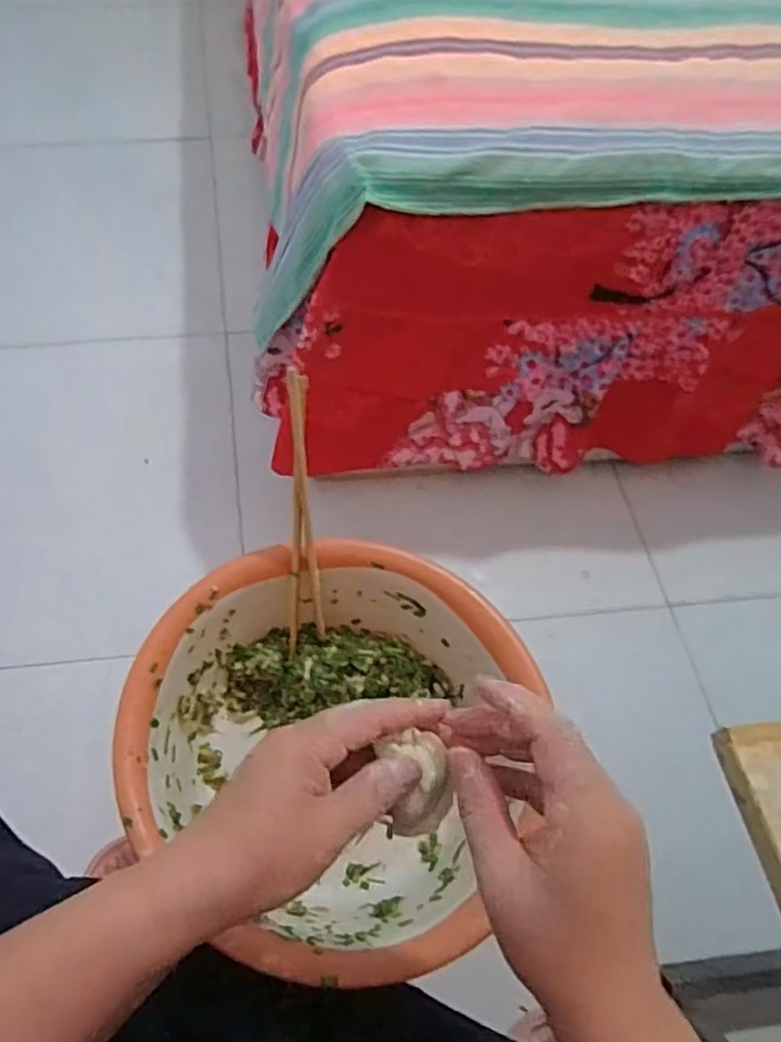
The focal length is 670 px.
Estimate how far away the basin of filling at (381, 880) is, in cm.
50.6
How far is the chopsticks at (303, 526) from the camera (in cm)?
50.1
